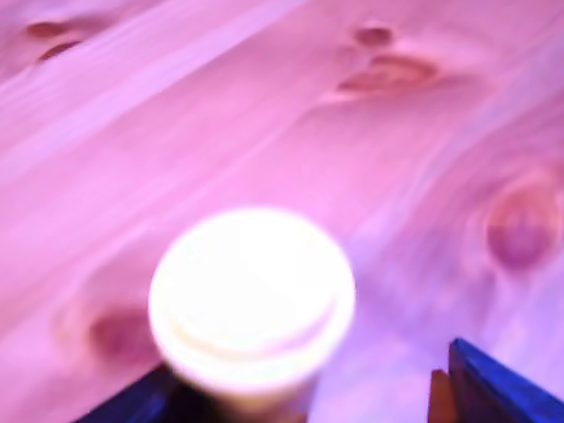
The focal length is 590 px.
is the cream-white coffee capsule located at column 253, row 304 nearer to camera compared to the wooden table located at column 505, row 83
Yes.
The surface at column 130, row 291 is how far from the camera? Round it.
The surface at column 130, row 291 is at a depth of 0.15 m.
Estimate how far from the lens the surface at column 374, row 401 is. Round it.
Seen from the camera, the surface at column 374, row 401 lies at a depth of 0.13 m.
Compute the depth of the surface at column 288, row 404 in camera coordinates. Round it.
Measured from the camera, the surface at column 288, row 404 is 0.11 m away.
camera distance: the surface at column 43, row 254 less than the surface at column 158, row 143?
Yes.
